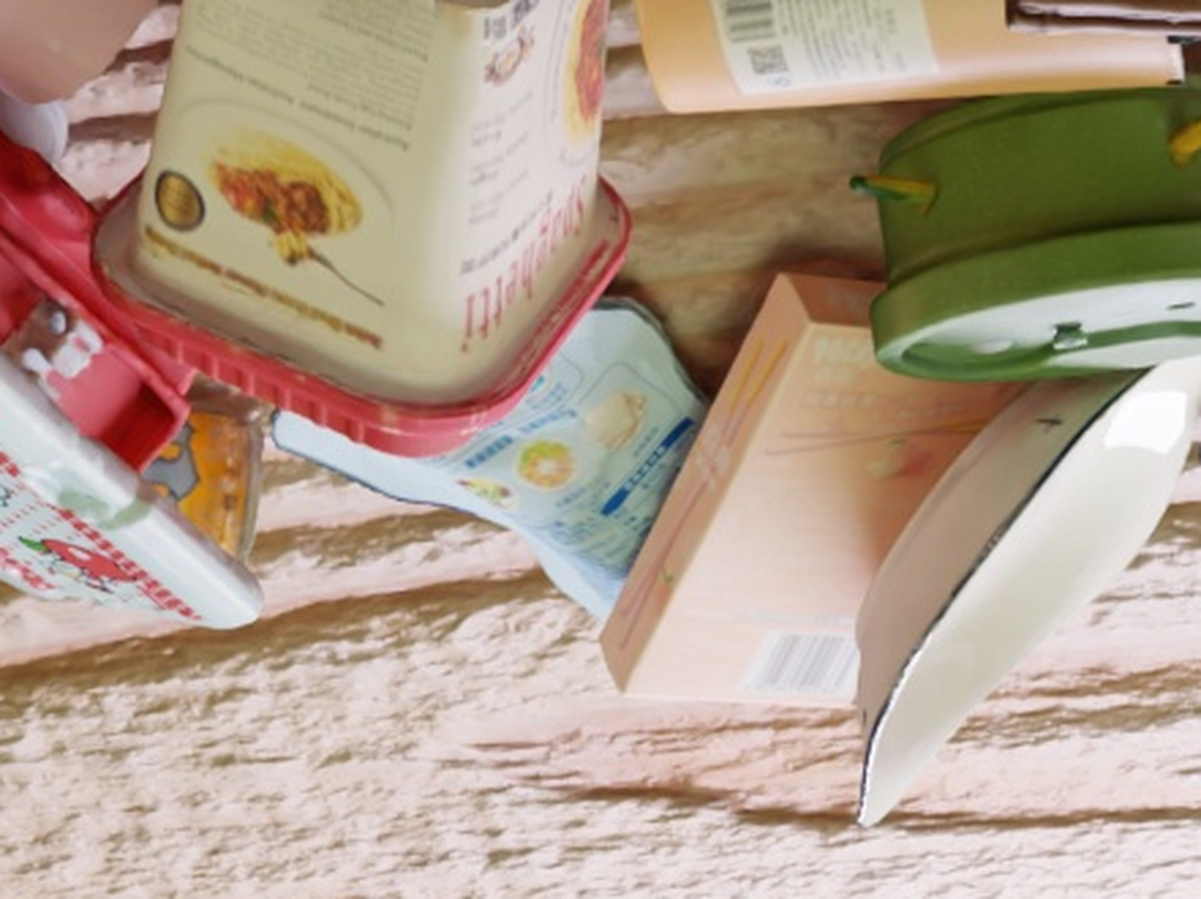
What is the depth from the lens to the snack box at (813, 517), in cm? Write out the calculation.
Edges: (872, 285), (640, 699)
True size parallel to the image plane ≈ 14.5 cm
Size in the image = √((872 − 640)² + (699 − 285)²) = 475 px
Focal length ≈ 2500 px
Depth = focal length × true size ÷ size in the image = 2500 × 14.5 ÷ 475 = 76.3 cm
